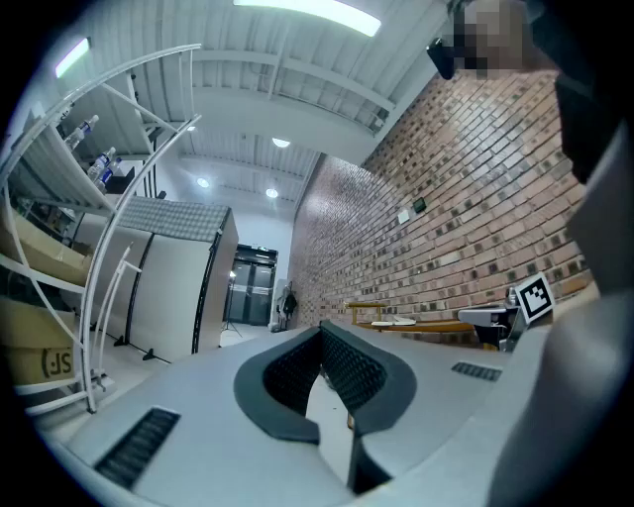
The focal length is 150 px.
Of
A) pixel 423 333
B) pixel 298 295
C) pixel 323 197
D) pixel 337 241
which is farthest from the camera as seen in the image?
pixel 298 295

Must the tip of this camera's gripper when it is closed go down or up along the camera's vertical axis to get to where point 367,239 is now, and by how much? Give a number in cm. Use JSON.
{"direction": "up", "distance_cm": 16.7}

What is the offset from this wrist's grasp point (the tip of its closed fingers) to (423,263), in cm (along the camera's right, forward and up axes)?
(65.5, 71.9, -3.2)

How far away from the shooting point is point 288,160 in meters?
5.053

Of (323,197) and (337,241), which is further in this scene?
(323,197)

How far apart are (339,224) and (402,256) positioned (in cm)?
125.7

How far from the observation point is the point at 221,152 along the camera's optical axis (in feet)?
14.457

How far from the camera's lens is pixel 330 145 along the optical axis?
1571mm

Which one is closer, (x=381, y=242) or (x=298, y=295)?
(x=381, y=242)

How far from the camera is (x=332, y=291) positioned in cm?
196.8

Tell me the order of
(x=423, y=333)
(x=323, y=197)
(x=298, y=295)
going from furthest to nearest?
(x=298, y=295) → (x=323, y=197) → (x=423, y=333)

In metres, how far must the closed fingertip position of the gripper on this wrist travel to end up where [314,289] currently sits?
2.621

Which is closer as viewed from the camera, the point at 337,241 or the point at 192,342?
the point at 192,342

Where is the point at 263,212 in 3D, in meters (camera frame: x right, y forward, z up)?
(-2.506, 6.414, 1.724)

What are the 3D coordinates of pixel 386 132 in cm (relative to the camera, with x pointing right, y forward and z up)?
(75.4, 130.8, 130.9)

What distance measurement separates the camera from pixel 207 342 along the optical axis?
1258 millimetres

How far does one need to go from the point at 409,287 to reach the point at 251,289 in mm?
5547

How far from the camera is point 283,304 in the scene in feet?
11.465

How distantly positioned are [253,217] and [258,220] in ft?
0.862

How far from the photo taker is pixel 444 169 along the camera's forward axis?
28.46 inches

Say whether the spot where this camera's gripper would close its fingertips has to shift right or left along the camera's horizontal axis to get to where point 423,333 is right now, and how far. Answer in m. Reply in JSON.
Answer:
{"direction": "right", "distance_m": 0.617}

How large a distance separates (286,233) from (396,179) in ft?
18.767

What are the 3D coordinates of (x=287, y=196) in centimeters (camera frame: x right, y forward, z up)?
(-144.2, 672.2, 254.1)

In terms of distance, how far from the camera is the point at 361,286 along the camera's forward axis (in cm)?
140.7

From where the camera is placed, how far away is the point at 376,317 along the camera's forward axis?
1.115 metres

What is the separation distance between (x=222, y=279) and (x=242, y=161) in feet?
17.397

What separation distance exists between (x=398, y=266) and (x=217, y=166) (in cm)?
694.6
